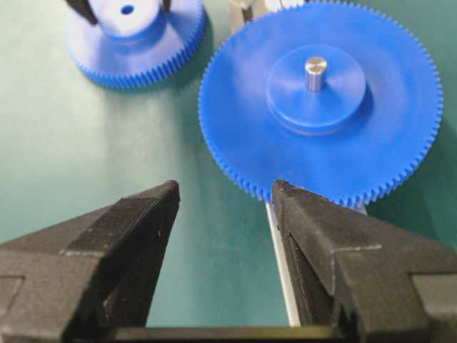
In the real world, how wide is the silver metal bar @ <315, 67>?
1.1 cm

